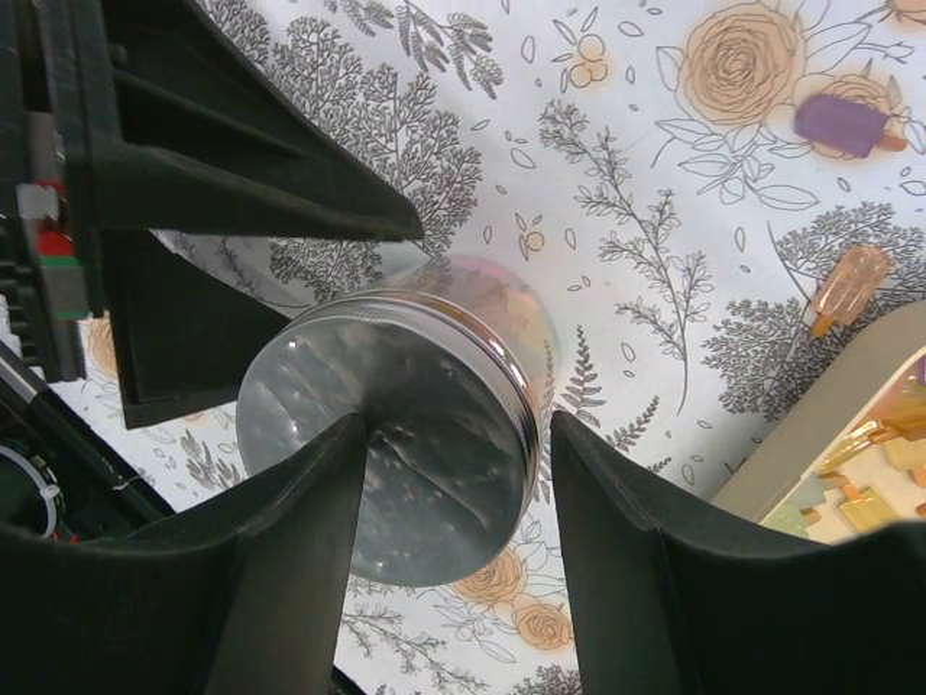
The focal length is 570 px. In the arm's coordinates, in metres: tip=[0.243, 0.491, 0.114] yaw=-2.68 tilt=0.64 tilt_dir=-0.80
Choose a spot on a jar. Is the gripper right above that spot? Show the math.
Jar: pixel (442, 351)
Spot straight below the gripper: (458, 427)
Offset right in the image ~ -0.001 m
Offset up in the image ~ 0.023 m
Image right, in the arm's axes = (cos(yaw), sin(yaw)) = (cos(-2.68), sin(-2.68)) = (-0.895, -0.445)
Image up, in the arm's axes = (-sin(yaw), cos(yaw)) = (0.445, -0.895)
Move = offset right * image right + offset up * image up = -0.001 * (-0.895, -0.445) + 0.023 * (0.445, -0.895) = (0.011, -0.020) m
Target = tip + move = (0.243, 0.491) + (0.011, -0.020) = (0.254, 0.471) m
Length of the move = sqrt(0.011**2 + (-0.020)**2) = 0.023 m
Lined up (within 0.02 m)? 0.023 >= 0.02, so no
